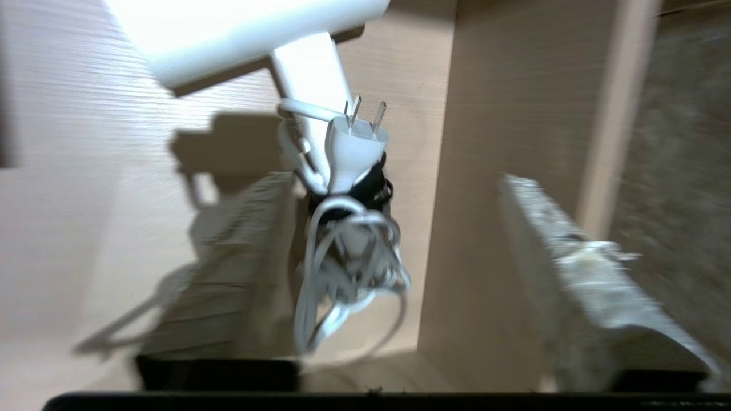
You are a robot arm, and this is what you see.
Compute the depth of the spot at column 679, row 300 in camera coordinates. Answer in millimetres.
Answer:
207 mm
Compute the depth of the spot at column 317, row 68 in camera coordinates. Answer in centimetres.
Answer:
21.5 cm
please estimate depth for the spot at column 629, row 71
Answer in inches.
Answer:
8.5 in
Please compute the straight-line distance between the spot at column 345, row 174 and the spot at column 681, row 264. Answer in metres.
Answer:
0.194 m
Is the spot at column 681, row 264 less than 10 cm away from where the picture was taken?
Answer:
no
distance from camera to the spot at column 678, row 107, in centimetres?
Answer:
20.0 cm
